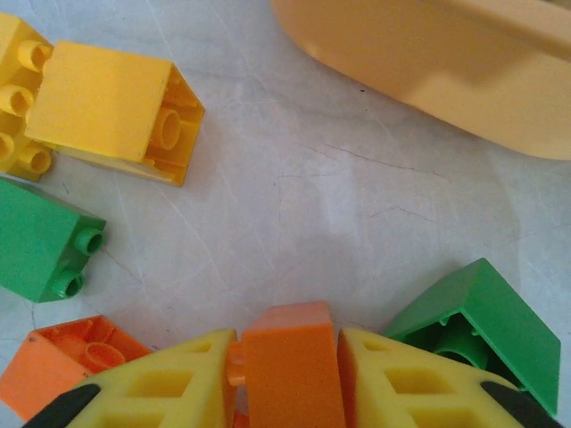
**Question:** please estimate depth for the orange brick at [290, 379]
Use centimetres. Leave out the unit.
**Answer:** 7.2

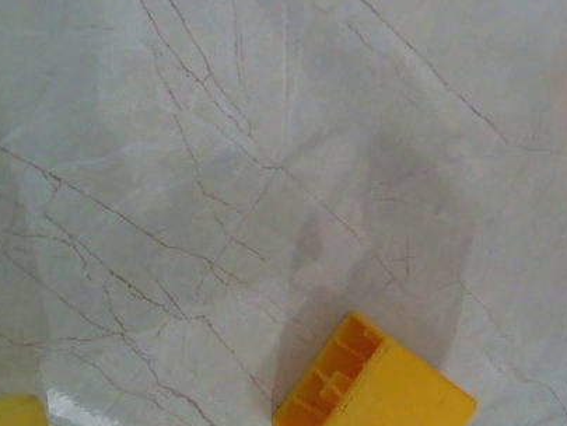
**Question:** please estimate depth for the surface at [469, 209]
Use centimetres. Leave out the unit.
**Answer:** 13.3

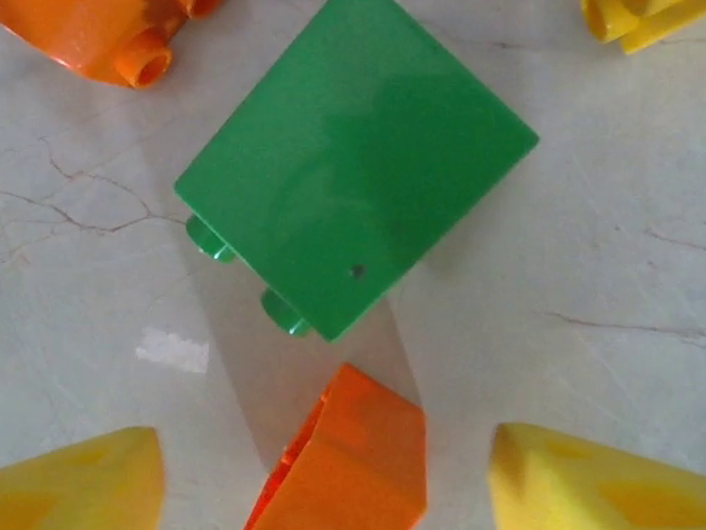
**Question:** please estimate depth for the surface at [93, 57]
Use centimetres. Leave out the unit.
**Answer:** 8.9

